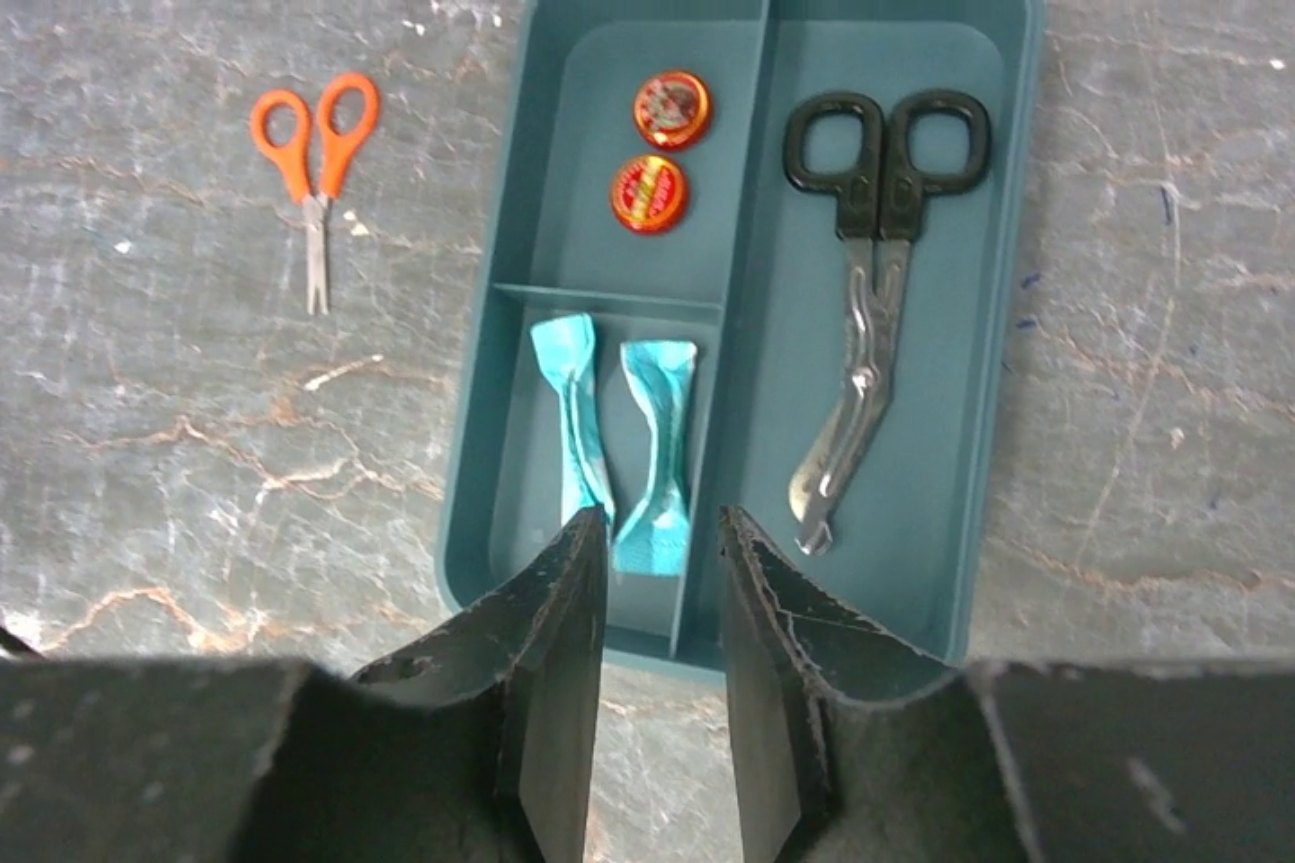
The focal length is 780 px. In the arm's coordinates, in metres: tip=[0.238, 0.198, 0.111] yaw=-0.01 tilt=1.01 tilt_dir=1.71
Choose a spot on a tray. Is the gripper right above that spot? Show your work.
Tray: pixel (727, 283)
Where the gripper would land: (737, 520)
Error right in the picture ≈ 0.001 m
Error up in the picture ≈ 0.070 m
Picture right, in the arm's axes = (cos(yaw), sin(yaw)) = (cos(-0.01), sin(-0.01)) = (1.000, -0.010)
Picture up, in the arm's axes = (-sin(yaw), cos(yaw)) = (0.010, 1.000)
Move = error right × picture right + error up × picture up = 0.001 × (1.000, -0.010) + 0.070 × (0.010, 1.000) = (0.002, 0.070) m
New position = tip + move = (0.238, 0.198) + (0.002, 0.070) = (0.240, 0.268) m
Distance to move = √(0.002² + 0.070²) = 0.070 m
Lined up (within 0.02 m)? 0.070 ≥ 0.02, so no
